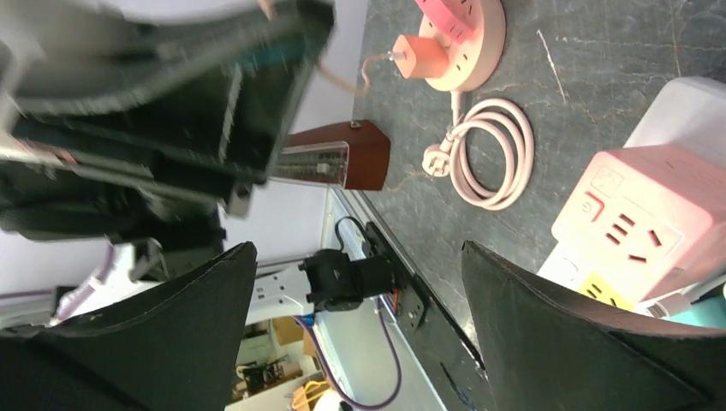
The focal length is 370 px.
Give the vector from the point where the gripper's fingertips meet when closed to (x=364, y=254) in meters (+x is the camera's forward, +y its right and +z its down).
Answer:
(0.544, 0.007, 0.072)

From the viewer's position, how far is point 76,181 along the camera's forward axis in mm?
210

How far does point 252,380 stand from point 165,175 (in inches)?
167.73

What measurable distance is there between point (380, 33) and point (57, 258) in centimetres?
72.8

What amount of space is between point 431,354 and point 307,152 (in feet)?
1.121

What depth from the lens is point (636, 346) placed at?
54mm

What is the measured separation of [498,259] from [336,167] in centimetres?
46.7

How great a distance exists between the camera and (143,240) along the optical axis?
0.262m

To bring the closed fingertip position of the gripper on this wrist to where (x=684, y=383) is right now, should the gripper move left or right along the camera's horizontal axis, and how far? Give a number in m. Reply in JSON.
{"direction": "right", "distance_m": 0.045}

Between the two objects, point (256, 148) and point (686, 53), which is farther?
point (686, 53)

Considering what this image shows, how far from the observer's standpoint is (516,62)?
33.6 cm

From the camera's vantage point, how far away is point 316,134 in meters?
0.571

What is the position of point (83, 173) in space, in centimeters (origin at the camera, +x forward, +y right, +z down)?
(16.0, -12.1, -1.5)

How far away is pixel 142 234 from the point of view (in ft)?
0.850

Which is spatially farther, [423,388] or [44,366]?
[423,388]

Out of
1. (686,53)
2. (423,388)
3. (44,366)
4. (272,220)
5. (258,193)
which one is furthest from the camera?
(272,220)

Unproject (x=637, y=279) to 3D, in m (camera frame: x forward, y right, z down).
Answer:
(0.181, 0.136, 0.036)

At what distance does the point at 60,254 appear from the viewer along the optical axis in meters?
0.704

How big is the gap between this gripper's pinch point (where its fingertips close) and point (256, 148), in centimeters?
6.6

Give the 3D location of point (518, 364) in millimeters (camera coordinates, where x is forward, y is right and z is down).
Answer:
(95, 41, 41)

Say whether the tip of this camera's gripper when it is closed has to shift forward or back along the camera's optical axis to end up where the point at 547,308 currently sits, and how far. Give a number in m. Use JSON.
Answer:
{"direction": "back", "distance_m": 0.069}

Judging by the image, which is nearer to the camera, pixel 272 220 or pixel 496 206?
pixel 496 206

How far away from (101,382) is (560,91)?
0.341 metres

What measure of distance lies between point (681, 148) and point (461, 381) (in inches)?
14.66

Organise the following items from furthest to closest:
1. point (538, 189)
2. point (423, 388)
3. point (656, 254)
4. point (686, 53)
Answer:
point (423, 388), point (538, 189), point (686, 53), point (656, 254)

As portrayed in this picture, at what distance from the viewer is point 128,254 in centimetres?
30.3

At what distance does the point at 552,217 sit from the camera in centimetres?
32.3
